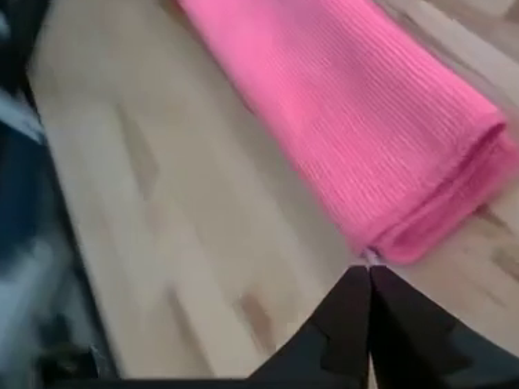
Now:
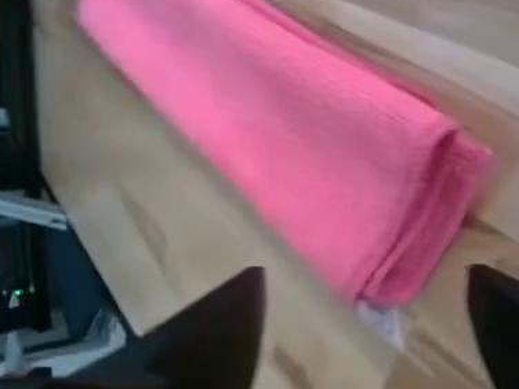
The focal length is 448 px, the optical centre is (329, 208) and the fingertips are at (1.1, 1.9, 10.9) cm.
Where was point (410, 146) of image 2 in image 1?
[465, 125]
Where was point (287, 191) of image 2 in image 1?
[323, 147]
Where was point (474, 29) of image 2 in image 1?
out of view
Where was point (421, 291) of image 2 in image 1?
[421, 260]
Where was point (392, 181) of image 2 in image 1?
[436, 152]
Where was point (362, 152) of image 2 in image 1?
[414, 122]
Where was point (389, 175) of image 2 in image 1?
[435, 146]
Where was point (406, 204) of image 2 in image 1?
[443, 175]
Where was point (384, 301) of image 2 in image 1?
[390, 258]
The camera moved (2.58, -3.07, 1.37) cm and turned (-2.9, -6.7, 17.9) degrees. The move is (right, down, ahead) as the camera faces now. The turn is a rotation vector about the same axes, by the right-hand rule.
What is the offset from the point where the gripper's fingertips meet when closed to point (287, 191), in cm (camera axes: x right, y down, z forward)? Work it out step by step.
In image 1: (323, 147)
Lens distortion: small
With the camera's turn undone = (323, 147) rotated by (2.9, 6.7, -17.9) degrees = (353, 121)
Parallax in y = 121 − 191 = -70 px
Pixels from centre = 121 − 208 = -87 px
Depth = (focal length × move down − pixels from centre × move ahead) / parallax = (448 × (-3.07) − (-87) × 1.37) / (-70) = (-1375.36 − (-119.19)) / (-70) = -1256.17 / (-70) = 17.9 cm
Right of the camera = (x − centre x) × depth / focal length = (287 − 329) × 17.9 / 448 = -1.7 cm
Down from the camera = (y − centre y) × depth / focal length = (191 − 208) × 17.9 / 448 = -0.7 cm
From the fingertips = (right, down, depth) − fingertips = (-1.7, -0.7, 17.9) − (1.1, 1.9, 10.9) = (-2.8, -2.6, 7.0) cm
Between the fingers? no
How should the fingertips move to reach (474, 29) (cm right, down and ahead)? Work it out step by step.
In image 1: out of view, so can't triangulate
Estimated depth ≈ 12.8 cm
Right of the camera = (x − centre x) × depth / focal length = (474 − 329) × 12.8 / 448 = 4.1 cm
Down from the camera = (y − centre y) × depth / focal length = (29 − 208) × 12.8 / 448 = -5.1 cm
From the fingertips = (right, down, depth) − fingertips = (4.1, -5.1, 12.8) − (1.1, 1.9, 10.9) = (3.0, -7.0, 1.9) cm
Between the fingers? no
